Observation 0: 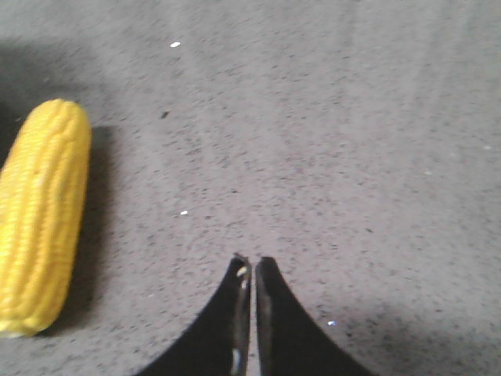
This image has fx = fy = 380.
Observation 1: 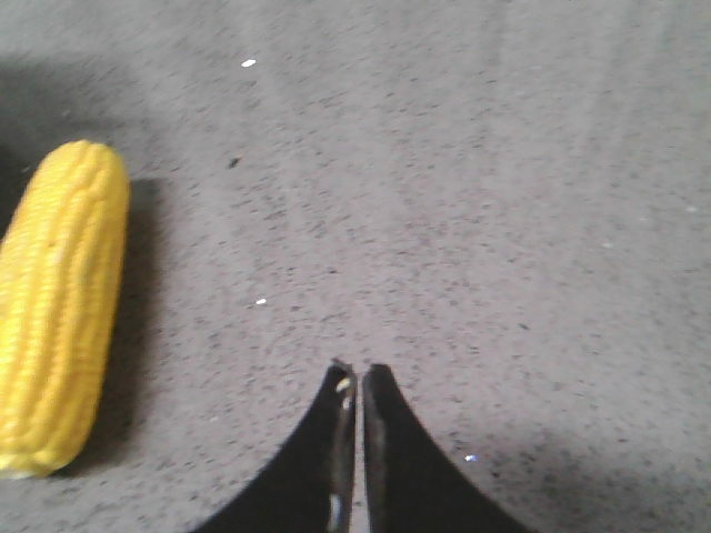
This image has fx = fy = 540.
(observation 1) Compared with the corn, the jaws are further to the right in the image.
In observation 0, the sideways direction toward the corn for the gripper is left.
